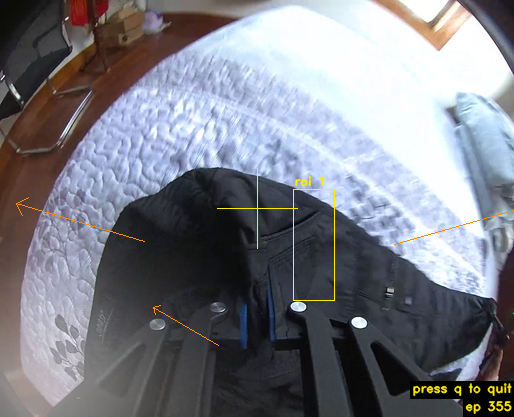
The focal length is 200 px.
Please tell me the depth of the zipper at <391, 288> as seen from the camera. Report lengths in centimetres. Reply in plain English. 18.5 cm or so.
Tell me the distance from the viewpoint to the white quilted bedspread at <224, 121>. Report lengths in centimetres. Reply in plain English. The depth is 26.1 cm.
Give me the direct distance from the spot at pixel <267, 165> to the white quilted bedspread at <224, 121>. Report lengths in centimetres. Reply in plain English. Roughly 9.4 cm.
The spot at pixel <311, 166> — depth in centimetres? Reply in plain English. Maybe 27.4 cm.
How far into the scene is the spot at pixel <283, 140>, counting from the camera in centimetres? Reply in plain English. Close to 27.6 cm.
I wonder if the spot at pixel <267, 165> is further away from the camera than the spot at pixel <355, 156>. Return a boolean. false
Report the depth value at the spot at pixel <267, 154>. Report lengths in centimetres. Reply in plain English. That's 26.1 cm.
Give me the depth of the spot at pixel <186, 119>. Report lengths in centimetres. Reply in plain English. 24.8 cm from the camera.
